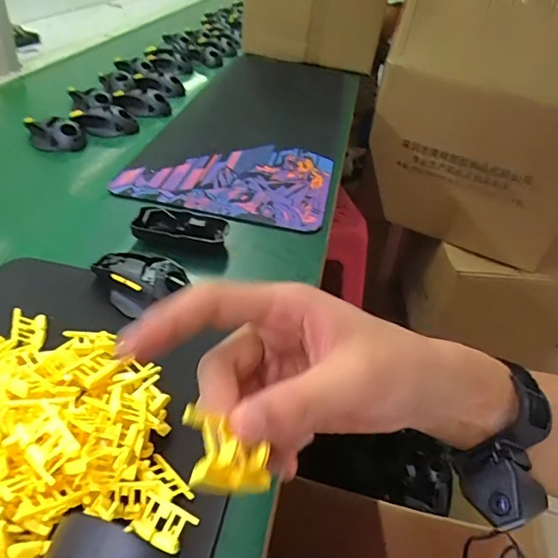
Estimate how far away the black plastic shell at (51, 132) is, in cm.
75.3
